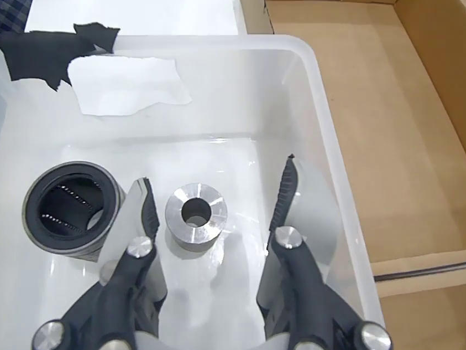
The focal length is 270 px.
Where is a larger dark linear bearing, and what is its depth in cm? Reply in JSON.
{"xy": [72, 205], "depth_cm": 17.1}
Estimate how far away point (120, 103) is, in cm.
19.1
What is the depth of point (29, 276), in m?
0.188
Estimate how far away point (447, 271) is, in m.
0.145
